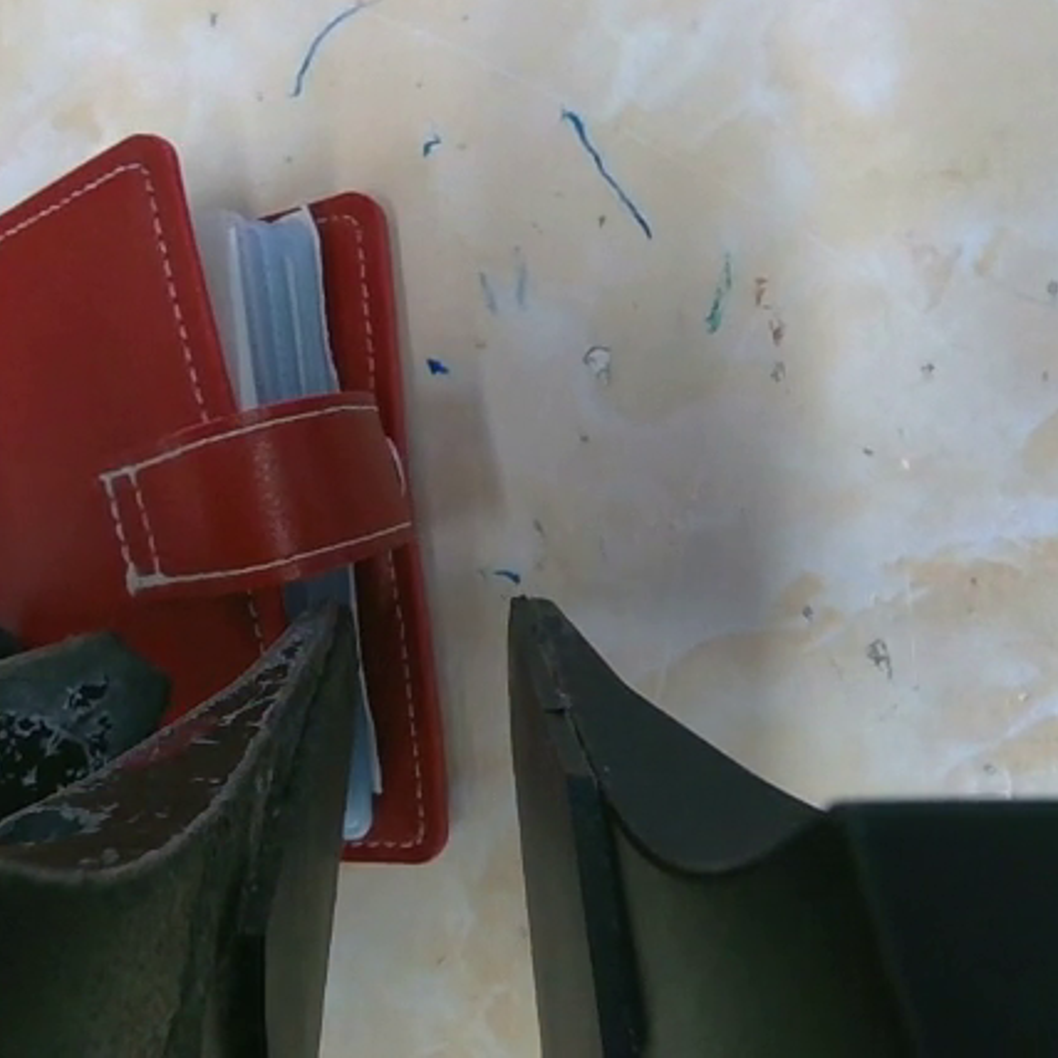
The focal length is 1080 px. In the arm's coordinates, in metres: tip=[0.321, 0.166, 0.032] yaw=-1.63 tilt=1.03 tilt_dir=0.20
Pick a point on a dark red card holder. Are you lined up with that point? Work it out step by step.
Dark red card holder: pixel (159, 501)
Spot straight below the gripper: (479, 615)
Error right in the picture ≈ -0.032 m
Error up in the picture ≈ 0.015 m
Picture right, in the arm's axes = (cos(yaw), sin(yaw)) = (cos(-1.63), sin(-1.63)) = (-0.059, -0.998)
Picture up, in the arm's axes = (-sin(yaw), cos(yaw)) = (0.998, -0.059)
Move = error right × picture right + error up × picture up = -0.032 × (-0.059, -0.998) + 0.015 × (0.998, -0.059) = (0.017, 0.031) m
Target = tip + move = (0.321, 0.166) + (0.017, 0.031) = (0.338, 0.197) m
Distance to move = √(0.017² + 0.031²) = 0.035 m
Lined up (within 0.02 m)? 0.035 ≥ 0.02, so no
